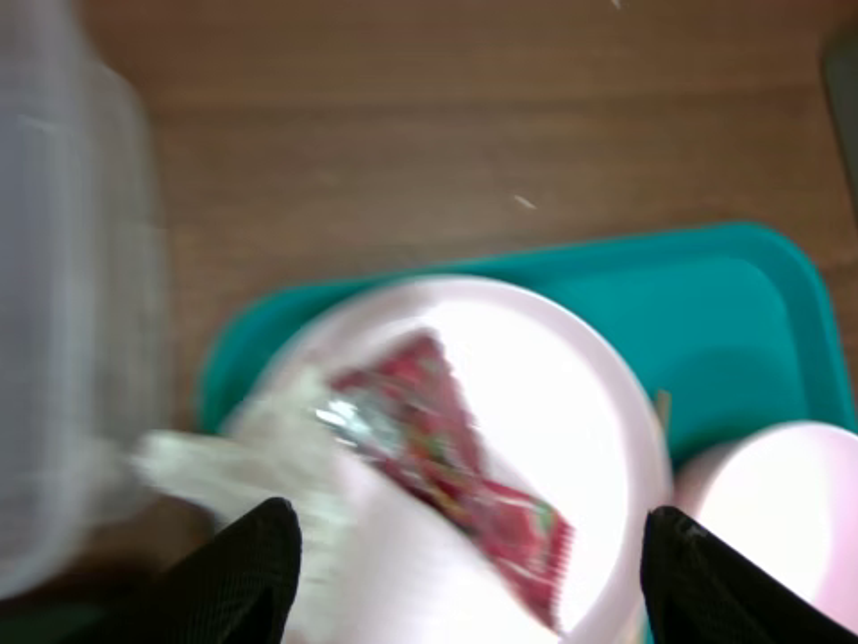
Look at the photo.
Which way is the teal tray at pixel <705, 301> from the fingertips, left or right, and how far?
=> Lining my fingers up with the teal tray takes a sideways move of 12.0cm to the right.
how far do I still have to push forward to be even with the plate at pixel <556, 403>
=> The approach-axis offset between the TCP and the plate at pixel <556, 403> is 15.8cm.
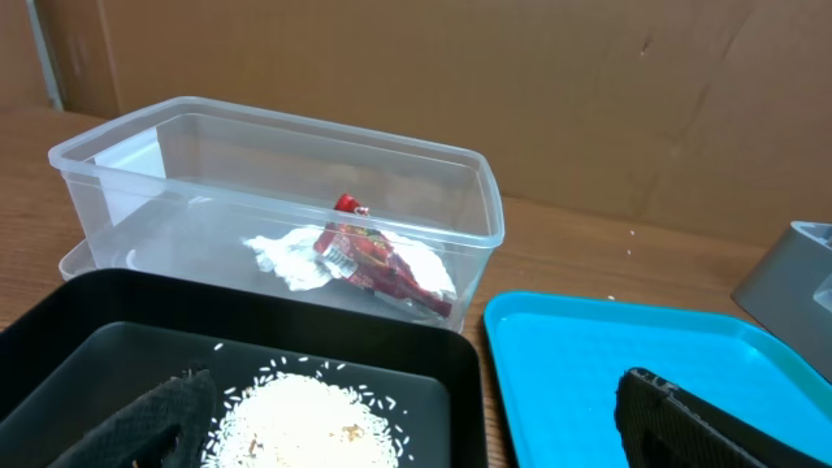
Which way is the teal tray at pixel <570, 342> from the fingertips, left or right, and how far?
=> Lining my fingers up with the teal tray takes a sideways move of 13.3cm to the right.
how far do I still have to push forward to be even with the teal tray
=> The approach-axis offset between the TCP and the teal tray is 21.8cm.
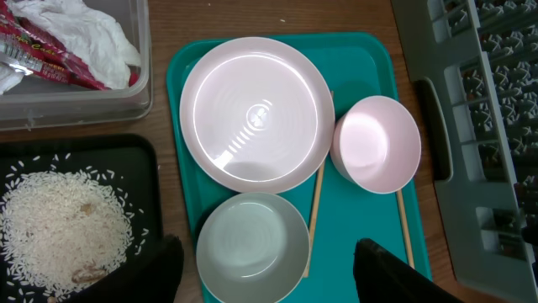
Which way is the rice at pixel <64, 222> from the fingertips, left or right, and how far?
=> Lining my fingers up with the rice at pixel <64, 222> takes a sideways move of 20.1cm to the left.
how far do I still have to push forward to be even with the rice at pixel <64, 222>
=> The approach-axis offset between the TCP and the rice at pixel <64, 222> is 13.6cm.
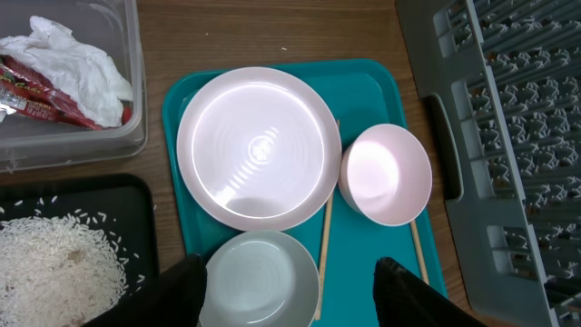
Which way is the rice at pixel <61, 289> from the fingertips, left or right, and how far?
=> Lining my fingers up with the rice at pixel <61, 289> takes a sideways move of 20.9cm to the left.
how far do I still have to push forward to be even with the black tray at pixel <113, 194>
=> The approach-axis offset between the TCP and the black tray at pixel <113, 194> is 17.9cm.
